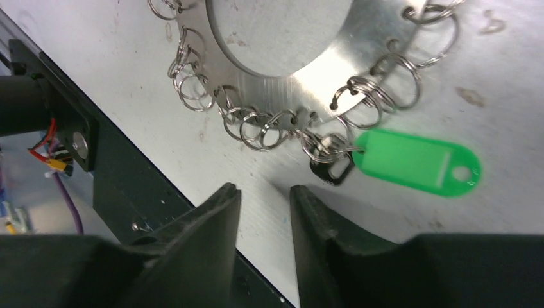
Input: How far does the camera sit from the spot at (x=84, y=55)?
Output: 26.1 cm
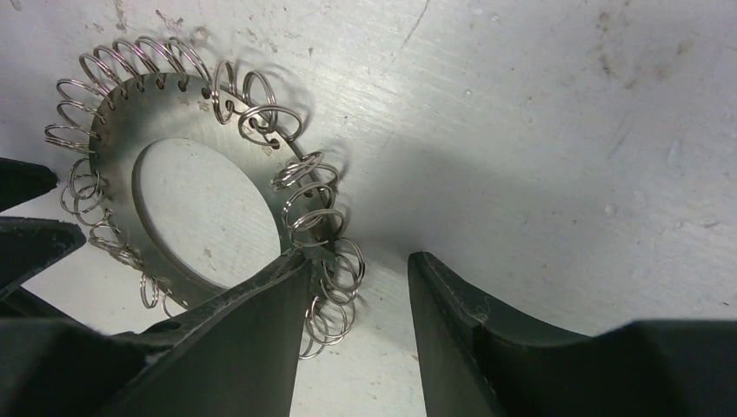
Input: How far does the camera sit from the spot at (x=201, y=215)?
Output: 18.7 cm
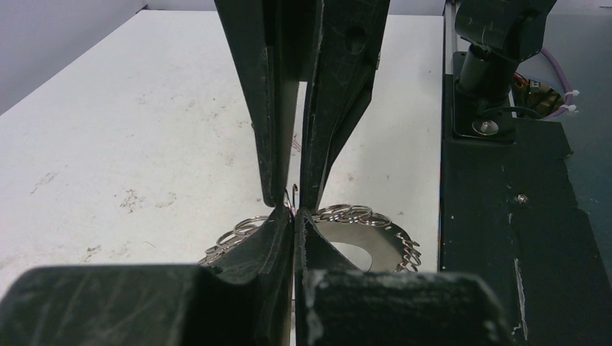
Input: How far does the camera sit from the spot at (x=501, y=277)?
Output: 27.5 cm
